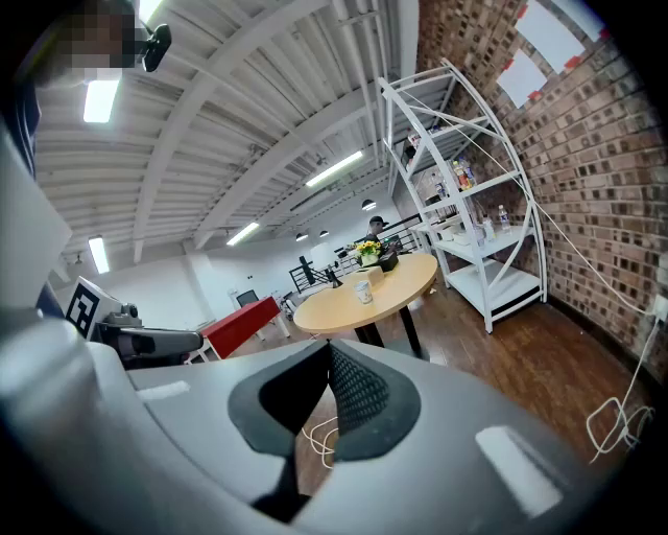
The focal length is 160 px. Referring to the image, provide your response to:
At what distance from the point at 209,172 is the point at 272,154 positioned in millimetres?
1000

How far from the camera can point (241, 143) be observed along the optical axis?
1.614m

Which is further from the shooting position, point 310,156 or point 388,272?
point 310,156

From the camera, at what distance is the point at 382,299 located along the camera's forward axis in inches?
25.25

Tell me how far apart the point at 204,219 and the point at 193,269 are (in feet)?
4.387

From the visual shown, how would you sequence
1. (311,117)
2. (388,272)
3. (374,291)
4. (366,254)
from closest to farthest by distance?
(374,291) < (388,272) < (366,254) < (311,117)

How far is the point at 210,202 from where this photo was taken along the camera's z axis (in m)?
2.411

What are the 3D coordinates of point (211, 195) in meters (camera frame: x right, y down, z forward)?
(-2.228, -1.214, 2.270)

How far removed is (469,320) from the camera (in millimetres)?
1013

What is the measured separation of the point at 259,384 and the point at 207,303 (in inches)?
186.37

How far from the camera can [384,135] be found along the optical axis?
2.189 m

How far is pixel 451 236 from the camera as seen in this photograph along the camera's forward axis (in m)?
1.262

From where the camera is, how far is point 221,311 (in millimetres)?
3556

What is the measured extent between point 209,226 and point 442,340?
418.3 centimetres

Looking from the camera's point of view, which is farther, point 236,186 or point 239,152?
point 236,186

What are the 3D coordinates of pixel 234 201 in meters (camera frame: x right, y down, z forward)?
(-1.793, -1.107, 2.412)

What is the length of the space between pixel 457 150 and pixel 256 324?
2.996 metres

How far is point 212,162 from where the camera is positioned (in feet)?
5.306

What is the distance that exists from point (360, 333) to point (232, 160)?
2747 millimetres

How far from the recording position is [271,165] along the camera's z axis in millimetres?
2029

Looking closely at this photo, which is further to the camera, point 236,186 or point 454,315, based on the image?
point 236,186

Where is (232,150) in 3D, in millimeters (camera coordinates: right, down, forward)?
(-1402, -1533, 1642)

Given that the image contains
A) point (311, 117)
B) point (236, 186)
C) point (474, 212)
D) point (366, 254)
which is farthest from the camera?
point (236, 186)
